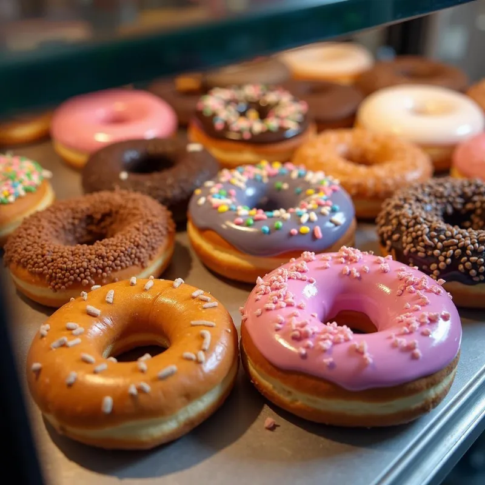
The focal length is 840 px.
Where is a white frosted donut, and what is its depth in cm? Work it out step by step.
Location: (328, 61)
Opposite edges: (282, 61), (373, 60)
Size in pixels = sqrt((373 - 282)^2 + (61 - 60)^2) = 91 px
Physical size: about 7.9 cm
Distance from the camera = focal length * physical size / size in pixels = 840 * 7.9 / 91 = 72.9 cm
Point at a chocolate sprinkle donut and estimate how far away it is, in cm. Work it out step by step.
Location: (90, 237)
Opposite edges: (3, 258), (172, 220)
Size in pixels = sqrt((172 - 3)^2 + (258 - 220)^2) = 173 px
Physical size: about 9.6 cm
Distance from the camera = focal length * physical size / size in pixels = 840 * 9.6 / 173 = 46.6 cm
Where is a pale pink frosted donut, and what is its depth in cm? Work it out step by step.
Location: (111, 119)
Opposite edges: (51, 125), (174, 113)
Size in pixels = sqrt((174 - 51)^2 + (125 - 113)^2) = 124 px
Physical size: about 9.0 cm
Distance from the camera = focal length * physical size / size in pixels = 840 * 9.0 / 124 = 61.0 cm
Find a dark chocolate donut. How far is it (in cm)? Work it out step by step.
Location: (151, 170)
Opposite edges: (83, 168), (216, 173)
Size in pixels = sqrt((216 - 83)^2 + (173 - 168)^2) = 133 px
Physical size: about 8.4 cm
Distance from the camera = focal length * physical size / size in pixels = 840 * 8.4 / 133 = 53.1 cm
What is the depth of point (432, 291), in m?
0.415
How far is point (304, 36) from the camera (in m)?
0.323
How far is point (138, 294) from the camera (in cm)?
42.5
